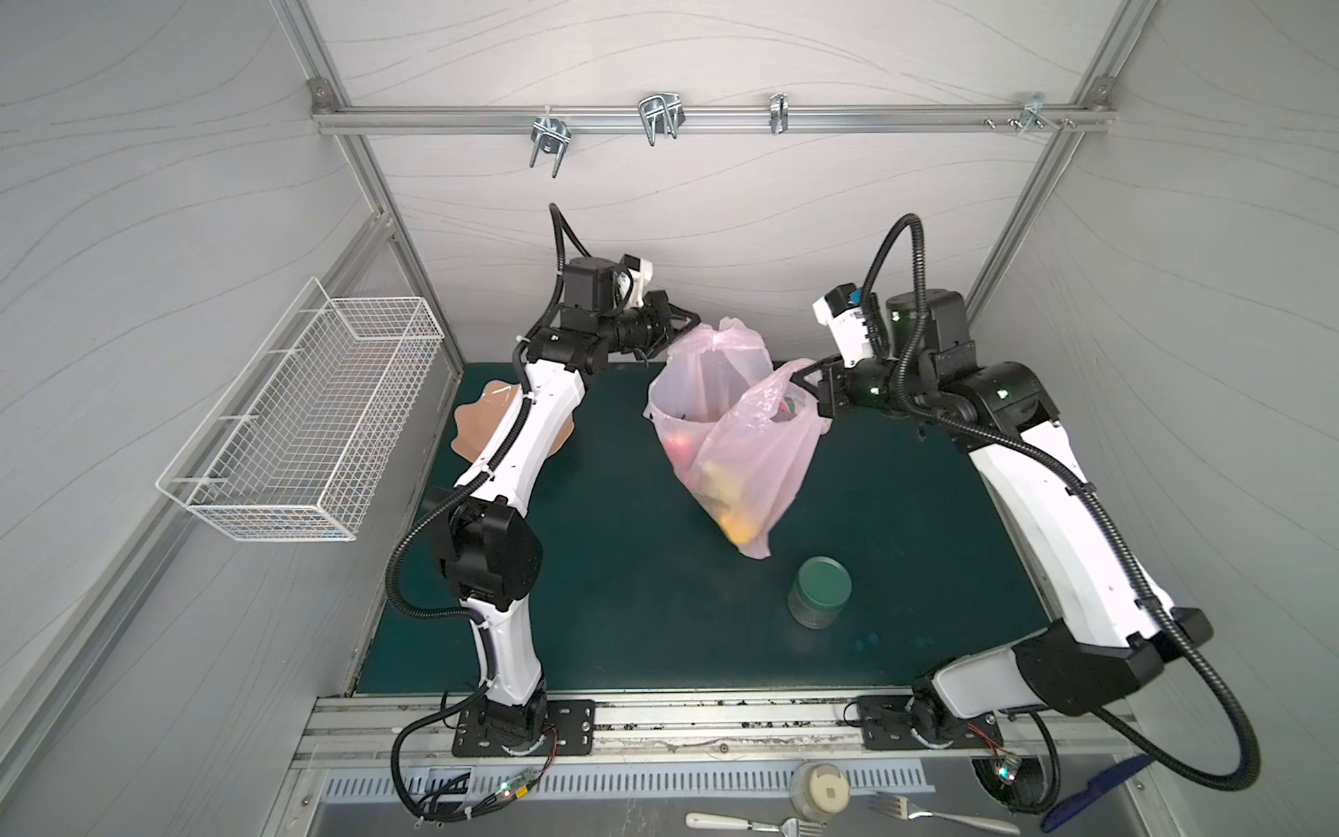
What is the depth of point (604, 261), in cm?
66.1
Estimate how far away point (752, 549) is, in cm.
91.5
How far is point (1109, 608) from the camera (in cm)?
40.3
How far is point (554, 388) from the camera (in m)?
0.57
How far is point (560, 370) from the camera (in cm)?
58.6
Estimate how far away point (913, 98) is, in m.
0.83
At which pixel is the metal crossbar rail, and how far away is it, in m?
(1006, 116), 0.817 m
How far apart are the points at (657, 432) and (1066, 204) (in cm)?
82.8
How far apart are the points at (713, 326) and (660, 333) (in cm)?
9.6
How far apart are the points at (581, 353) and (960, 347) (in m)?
0.40
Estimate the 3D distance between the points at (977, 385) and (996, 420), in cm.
3.6
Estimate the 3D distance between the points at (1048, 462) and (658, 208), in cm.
76.6
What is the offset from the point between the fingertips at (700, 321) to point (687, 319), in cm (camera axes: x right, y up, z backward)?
-2.1, 0.1, 1.0
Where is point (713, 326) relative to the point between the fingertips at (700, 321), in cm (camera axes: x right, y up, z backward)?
1.8, -1.3, 3.0
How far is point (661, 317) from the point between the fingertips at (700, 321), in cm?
10.1
